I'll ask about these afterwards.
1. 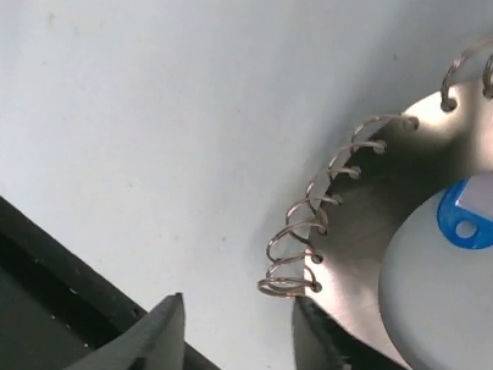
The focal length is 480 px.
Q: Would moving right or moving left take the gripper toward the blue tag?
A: right
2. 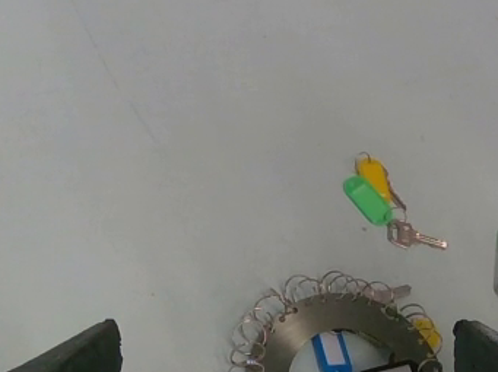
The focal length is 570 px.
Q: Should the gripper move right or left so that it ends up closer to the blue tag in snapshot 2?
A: right
